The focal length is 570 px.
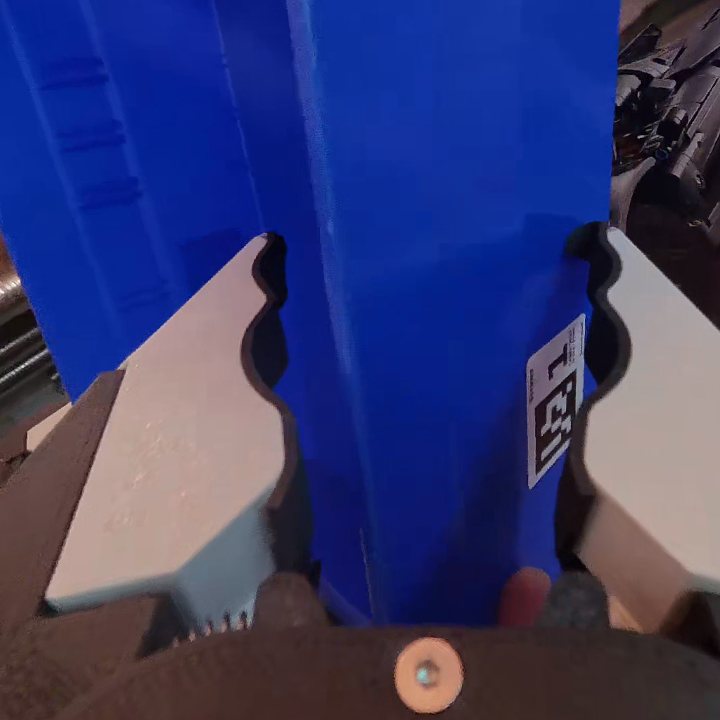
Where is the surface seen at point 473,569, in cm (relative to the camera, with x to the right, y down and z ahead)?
(2.7, 4.6, 13.5)

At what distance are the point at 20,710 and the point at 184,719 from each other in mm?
17

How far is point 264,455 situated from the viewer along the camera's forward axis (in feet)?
0.258

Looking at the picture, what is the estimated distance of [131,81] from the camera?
23.4 cm

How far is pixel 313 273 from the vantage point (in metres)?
0.256

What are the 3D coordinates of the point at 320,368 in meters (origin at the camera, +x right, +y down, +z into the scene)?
(-0.015, 0.001, 0.265)

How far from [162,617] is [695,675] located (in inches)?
2.03

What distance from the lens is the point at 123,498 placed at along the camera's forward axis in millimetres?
76

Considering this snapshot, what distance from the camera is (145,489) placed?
3.02 inches

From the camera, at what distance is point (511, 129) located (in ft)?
0.340

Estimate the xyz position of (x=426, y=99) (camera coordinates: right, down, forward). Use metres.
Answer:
(0.011, -0.044, 0.089)

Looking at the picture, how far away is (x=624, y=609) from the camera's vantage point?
71mm

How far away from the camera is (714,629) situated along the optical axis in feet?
0.188

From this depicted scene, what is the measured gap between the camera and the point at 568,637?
0.054 meters
